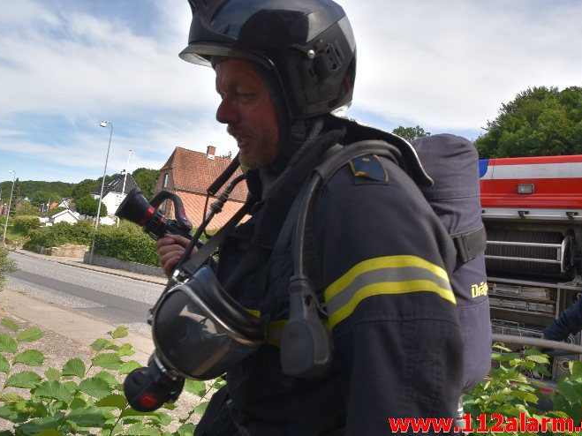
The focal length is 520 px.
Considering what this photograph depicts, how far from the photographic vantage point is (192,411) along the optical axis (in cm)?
194

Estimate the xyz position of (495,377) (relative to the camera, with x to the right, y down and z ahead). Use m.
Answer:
(0.85, 0.66, 2.16)

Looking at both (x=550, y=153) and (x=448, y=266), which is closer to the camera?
(x=448, y=266)

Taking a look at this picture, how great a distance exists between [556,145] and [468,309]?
3569cm

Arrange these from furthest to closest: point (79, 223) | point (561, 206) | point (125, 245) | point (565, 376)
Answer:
point (79, 223) → point (125, 245) → point (561, 206) → point (565, 376)

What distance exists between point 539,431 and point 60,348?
6489 millimetres

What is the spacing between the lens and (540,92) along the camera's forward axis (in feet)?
152

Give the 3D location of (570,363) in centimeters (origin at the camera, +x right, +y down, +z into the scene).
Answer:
(115, 60, 216)

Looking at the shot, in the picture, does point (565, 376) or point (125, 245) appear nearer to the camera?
point (565, 376)

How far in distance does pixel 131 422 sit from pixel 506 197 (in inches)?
201

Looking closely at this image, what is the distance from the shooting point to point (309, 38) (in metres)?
1.42

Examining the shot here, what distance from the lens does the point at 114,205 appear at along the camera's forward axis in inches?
2992

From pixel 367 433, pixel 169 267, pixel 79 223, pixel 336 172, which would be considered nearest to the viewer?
pixel 367 433

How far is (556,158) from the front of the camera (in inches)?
216

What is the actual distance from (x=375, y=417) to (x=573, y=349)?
1984 mm

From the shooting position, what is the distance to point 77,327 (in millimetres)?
8636

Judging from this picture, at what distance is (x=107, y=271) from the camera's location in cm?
2728

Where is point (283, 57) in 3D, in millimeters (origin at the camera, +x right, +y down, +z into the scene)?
(-20, -441, 1432)

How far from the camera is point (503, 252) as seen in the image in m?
5.65

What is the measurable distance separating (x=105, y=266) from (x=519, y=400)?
31516 mm

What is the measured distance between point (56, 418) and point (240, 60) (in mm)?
1180

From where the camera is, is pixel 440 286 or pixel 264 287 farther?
pixel 264 287

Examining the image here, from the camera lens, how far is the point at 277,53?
4.69 ft
